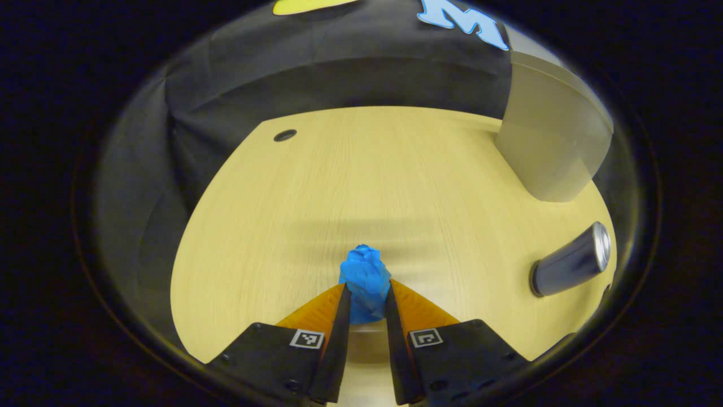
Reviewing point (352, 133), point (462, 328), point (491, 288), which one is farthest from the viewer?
point (352, 133)

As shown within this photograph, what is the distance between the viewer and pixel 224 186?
0.922 feet

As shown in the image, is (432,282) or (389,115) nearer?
(432,282)

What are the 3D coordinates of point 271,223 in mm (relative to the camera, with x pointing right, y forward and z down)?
(-124, 222, 24)

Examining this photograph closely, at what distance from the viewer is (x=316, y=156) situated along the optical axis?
30.5cm

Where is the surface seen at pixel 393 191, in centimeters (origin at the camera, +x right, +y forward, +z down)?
(4.0, 24.4, -2.5)

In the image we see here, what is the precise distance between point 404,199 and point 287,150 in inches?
10.14

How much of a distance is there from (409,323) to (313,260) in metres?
0.14

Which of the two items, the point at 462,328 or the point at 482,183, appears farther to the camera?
the point at 482,183

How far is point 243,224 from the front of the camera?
22.2cm

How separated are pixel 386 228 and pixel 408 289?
0.338 feet

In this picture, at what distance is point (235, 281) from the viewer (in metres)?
0.17

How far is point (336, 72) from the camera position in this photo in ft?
1.10

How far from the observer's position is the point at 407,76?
33.9 cm

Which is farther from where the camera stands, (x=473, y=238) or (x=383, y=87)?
(x=383, y=87)

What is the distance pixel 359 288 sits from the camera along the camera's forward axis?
110 millimetres

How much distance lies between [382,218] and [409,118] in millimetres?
322

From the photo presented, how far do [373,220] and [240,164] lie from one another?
32.4 centimetres

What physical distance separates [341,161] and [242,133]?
18.77 inches

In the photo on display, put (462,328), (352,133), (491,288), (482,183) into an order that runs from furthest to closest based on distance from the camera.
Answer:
(352,133) → (482,183) → (491,288) → (462,328)

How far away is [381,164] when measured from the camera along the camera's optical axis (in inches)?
11.04

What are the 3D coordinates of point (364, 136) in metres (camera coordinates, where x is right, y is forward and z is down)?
(0.001, 0.336, -0.160)

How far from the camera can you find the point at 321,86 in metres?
0.37
